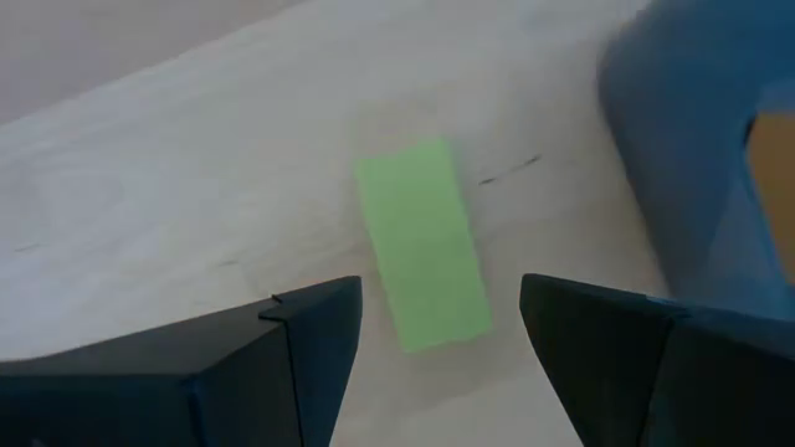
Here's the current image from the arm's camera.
<question>I'm curious how long the light green block is. Tell me briefly.</question>
<answer>In real life, the light green block is about 6 cm long.</answer>
<question>What gripper opening do I need for the light green block? Tell me briefly.</question>
<answer>The span of the light green block from edge to edge is 3 cm.</answer>
<question>From where this photo was taken, how far away is the light green block? Tell me briefly.</question>
<answer>The distance from the camera to the light green block is 12 cm.</answer>
